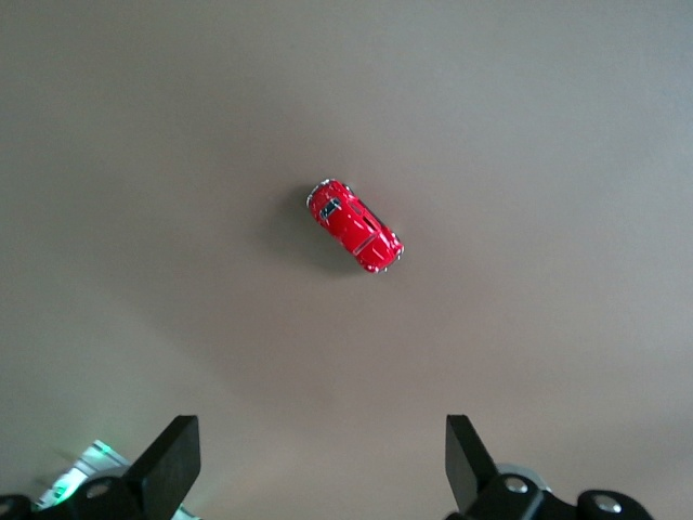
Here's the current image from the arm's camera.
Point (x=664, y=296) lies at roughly 0.46m from the camera.
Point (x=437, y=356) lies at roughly 0.50m from the camera.
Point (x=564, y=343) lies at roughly 0.49m from the camera.
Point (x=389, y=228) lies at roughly 0.46m from the camera.
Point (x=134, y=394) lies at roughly 0.55m from the camera.
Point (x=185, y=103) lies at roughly 0.43m from the camera.
